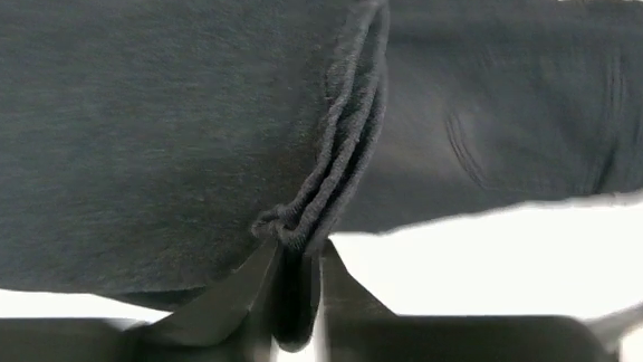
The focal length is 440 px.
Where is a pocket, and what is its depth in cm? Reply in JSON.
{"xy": [530, 129], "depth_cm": 34.0}
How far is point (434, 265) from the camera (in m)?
0.40
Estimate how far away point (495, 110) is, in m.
0.33
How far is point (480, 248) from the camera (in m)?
0.41
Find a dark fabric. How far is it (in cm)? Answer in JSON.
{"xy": [175, 86], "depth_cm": 26.9}
